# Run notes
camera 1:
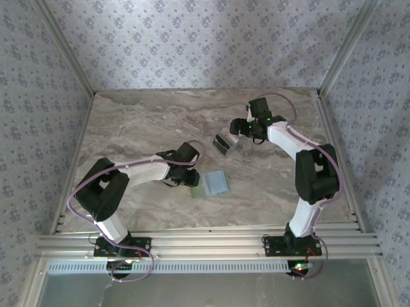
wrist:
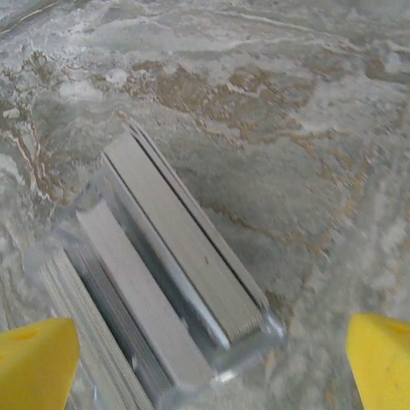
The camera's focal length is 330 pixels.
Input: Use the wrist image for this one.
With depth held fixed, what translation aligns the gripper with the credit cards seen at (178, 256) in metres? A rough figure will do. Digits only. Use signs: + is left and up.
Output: 0.01, 0.01
